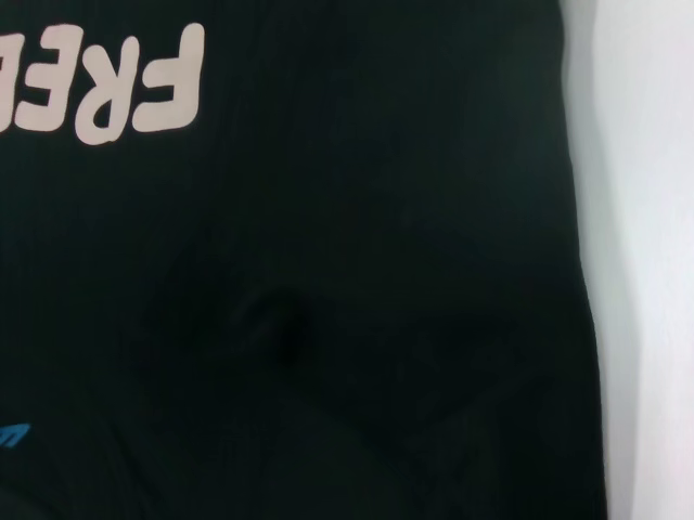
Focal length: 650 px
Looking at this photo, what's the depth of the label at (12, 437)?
28.4 cm
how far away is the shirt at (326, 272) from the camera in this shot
23.7 cm
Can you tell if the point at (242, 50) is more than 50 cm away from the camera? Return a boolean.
false
